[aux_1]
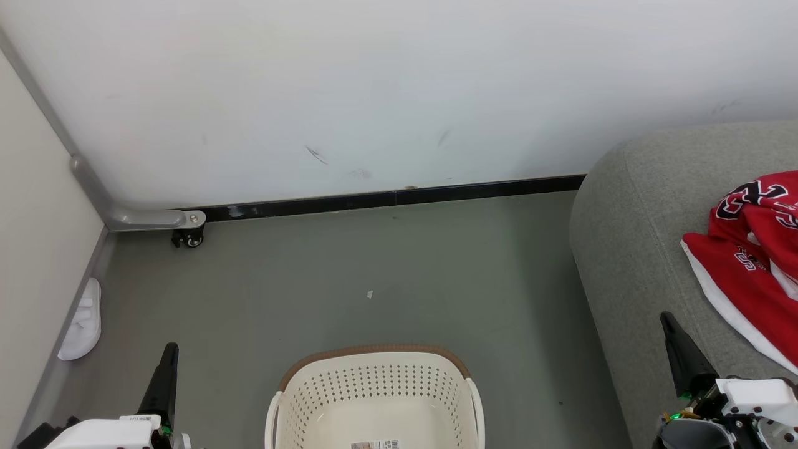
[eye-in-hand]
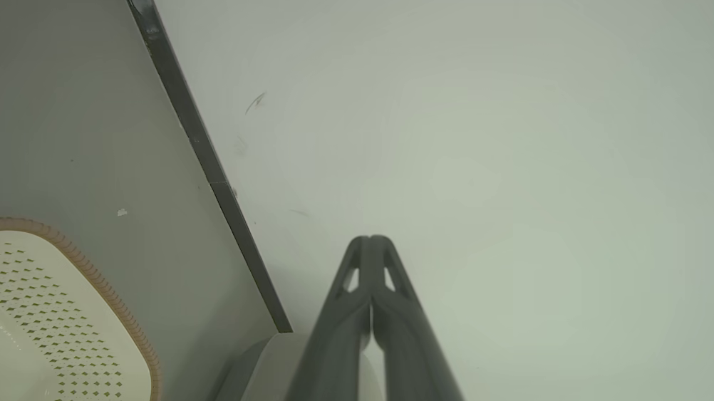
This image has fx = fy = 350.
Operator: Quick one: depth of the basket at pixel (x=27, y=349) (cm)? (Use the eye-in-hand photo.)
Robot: 40.2cm.
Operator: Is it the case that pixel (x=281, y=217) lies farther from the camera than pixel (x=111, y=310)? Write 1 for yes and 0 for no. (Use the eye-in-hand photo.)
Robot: 1
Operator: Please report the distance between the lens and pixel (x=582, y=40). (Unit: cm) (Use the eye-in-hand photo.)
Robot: 53.2cm.
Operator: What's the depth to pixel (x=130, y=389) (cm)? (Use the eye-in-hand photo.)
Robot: 41.3cm.
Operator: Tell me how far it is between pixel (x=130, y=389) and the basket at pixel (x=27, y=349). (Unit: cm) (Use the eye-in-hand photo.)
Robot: 12.7cm.
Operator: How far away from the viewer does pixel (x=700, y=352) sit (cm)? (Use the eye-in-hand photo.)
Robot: 81.3cm.
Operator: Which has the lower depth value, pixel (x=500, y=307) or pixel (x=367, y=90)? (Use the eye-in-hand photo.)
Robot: Pixel (x=367, y=90).
